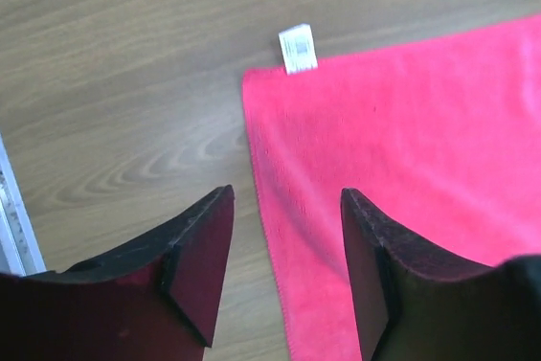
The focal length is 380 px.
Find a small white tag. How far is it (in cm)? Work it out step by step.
Pixel: (299, 48)
Endpoints: (293, 27), (302, 70)
Apparent span = √((302 − 293)² + (70 − 27)²) = 44 px
Actual span ≈ 3.4 cm
Distance = focal length × actual span ÷ apparent span = 380 × 3.4 ÷ 44 = 29.4 cm
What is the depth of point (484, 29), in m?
0.310
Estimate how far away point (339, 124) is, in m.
0.301
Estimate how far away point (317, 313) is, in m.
0.306
